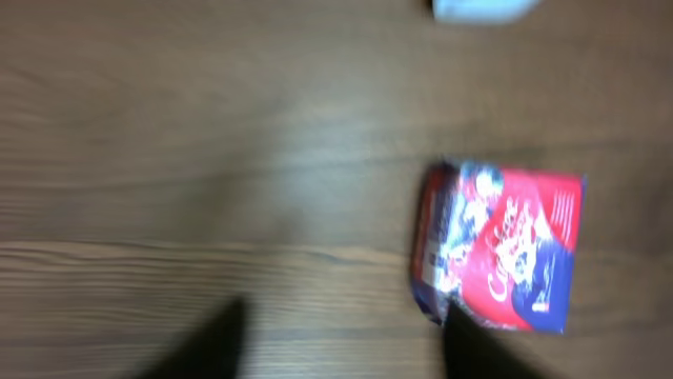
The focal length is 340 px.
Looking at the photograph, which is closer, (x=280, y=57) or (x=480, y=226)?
(x=480, y=226)

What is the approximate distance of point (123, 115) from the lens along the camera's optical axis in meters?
0.26

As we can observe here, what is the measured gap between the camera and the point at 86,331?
0.26 metres

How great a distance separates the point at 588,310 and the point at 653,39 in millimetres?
286

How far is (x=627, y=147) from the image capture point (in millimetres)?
348

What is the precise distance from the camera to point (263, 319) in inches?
11.10

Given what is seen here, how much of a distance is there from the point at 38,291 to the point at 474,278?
32.3 cm

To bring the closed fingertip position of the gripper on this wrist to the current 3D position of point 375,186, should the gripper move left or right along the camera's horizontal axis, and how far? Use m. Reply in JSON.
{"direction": "right", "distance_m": 0.034}

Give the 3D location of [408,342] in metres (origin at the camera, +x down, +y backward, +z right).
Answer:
(0.138, -0.308, 0.064)

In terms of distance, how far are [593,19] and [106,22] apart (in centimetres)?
43.5

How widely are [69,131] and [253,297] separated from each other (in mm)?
186

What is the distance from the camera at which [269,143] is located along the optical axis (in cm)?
27.7

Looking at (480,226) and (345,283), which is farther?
(345,283)

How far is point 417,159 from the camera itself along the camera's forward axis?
30.3cm

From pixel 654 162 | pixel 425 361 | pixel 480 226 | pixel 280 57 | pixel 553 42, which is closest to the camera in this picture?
pixel 425 361

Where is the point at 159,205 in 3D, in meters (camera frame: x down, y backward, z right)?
(0.012, -0.263, -0.138)

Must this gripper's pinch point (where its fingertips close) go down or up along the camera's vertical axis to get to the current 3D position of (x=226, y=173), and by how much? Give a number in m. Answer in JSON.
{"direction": "up", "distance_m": 0.047}

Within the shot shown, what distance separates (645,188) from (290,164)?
0.37m

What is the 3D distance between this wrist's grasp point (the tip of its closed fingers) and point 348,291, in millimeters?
207

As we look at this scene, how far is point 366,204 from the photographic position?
29.5 centimetres

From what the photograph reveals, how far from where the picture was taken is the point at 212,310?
0.27m

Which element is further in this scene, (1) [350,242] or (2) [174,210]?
(1) [350,242]

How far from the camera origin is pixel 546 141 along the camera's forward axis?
328mm

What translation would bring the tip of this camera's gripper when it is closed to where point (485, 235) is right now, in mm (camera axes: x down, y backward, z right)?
(0, -162, 112)

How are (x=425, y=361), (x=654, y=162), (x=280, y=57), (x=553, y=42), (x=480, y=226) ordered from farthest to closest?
1. (x=654, y=162)
2. (x=553, y=42)
3. (x=280, y=57)
4. (x=480, y=226)
5. (x=425, y=361)

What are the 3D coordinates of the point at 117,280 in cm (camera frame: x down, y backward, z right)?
(6.9, -25.9, -16.8)

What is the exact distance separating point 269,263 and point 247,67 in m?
0.16
